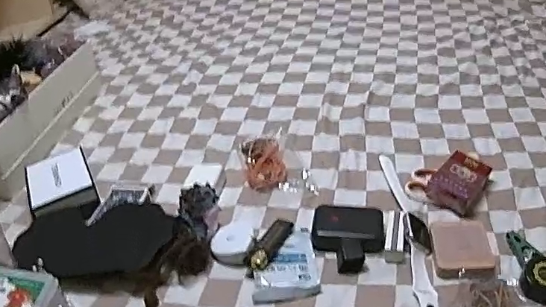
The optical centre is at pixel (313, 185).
What are the camera-frame x, y, z coordinates of the red packet, in millimeters? The axes are x forward, y right, z up.
(513, 162, 17)
The camera defines the axes x forward, y right, z up. What's the position of the tape measure relative to it in millimeters?
(405, 218, -76)
